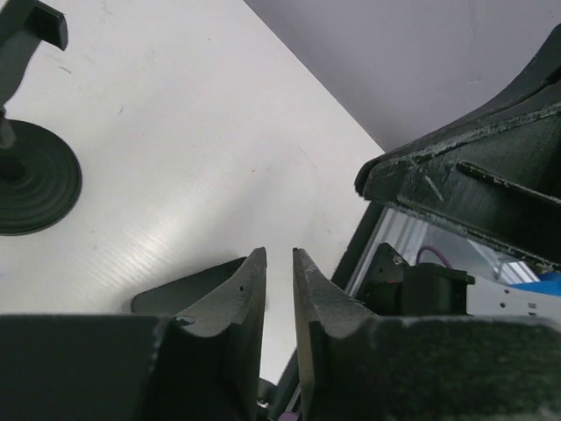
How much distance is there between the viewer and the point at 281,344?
0.43 m

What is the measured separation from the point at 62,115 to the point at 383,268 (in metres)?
0.47

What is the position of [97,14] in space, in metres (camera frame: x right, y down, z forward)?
(-0.221, -0.240, 0.405)

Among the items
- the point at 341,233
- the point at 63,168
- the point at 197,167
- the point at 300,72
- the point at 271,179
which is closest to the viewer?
the point at 63,168

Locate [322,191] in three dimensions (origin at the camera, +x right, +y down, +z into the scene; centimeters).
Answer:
(5.9, -3.7, 51.9)

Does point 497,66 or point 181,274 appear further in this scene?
point 497,66

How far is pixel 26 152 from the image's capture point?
321 mm

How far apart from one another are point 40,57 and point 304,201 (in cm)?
35.2

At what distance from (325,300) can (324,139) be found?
1.587 feet

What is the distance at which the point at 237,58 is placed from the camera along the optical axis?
49.7 cm

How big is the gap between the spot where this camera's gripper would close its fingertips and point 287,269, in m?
0.31

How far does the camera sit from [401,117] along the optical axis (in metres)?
0.61

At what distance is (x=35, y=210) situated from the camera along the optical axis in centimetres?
31.7

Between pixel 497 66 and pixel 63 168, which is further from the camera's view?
pixel 497 66

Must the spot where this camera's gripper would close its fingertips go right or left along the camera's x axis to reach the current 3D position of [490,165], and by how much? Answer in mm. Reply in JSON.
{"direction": "right", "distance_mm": 78}

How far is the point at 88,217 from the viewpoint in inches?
13.81

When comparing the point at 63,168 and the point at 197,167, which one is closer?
the point at 63,168

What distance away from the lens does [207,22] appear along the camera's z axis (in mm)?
484

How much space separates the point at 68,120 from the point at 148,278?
7.41 inches

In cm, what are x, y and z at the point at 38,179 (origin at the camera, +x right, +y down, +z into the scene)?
(-23.2, -3.5, 32.2)

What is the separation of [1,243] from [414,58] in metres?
0.57

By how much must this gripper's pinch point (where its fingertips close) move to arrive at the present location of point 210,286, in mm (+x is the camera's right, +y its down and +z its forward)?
(-79, 62, 238)

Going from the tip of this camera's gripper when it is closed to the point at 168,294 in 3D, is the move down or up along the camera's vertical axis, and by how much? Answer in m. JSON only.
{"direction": "down", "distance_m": 0.065}

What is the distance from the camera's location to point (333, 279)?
49.2 cm

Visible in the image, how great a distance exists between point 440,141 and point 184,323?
0.342 ft

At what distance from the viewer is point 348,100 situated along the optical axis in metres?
0.63

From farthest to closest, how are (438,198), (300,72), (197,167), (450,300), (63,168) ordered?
(300,72), (197,167), (450,300), (63,168), (438,198)
